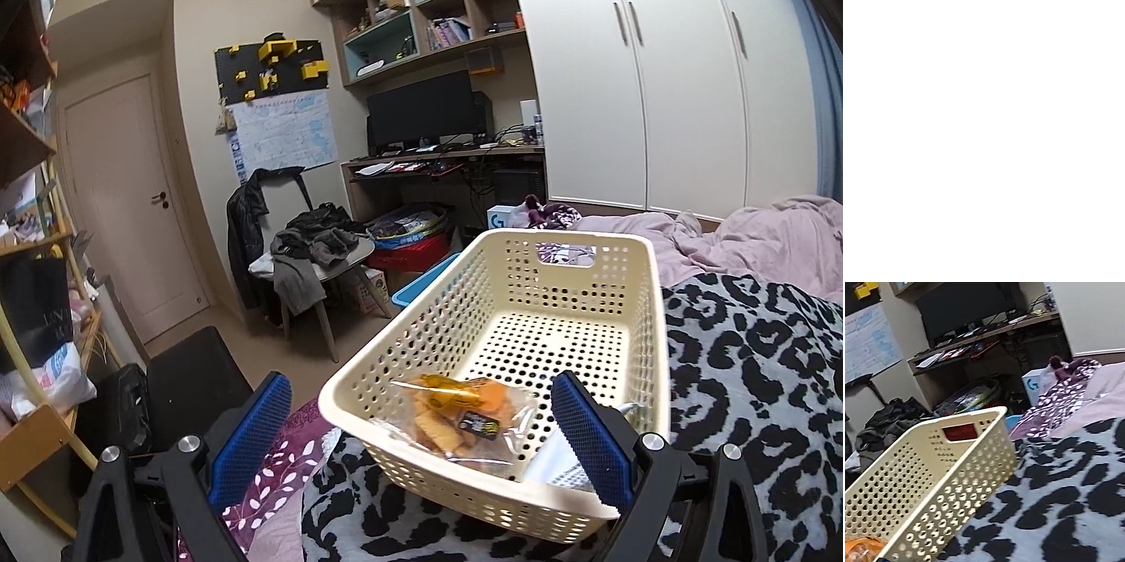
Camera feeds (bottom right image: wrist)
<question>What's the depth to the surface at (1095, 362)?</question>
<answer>127.0 centimeters</answer>
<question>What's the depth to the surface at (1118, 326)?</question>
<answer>114.0 centimeters</answer>
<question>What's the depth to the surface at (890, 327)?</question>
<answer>226.1 centimeters</answer>
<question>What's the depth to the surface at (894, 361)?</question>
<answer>228.6 centimeters</answer>
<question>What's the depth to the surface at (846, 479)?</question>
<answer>170.8 centimeters</answer>
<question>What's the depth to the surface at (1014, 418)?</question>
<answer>160.3 centimeters</answer>
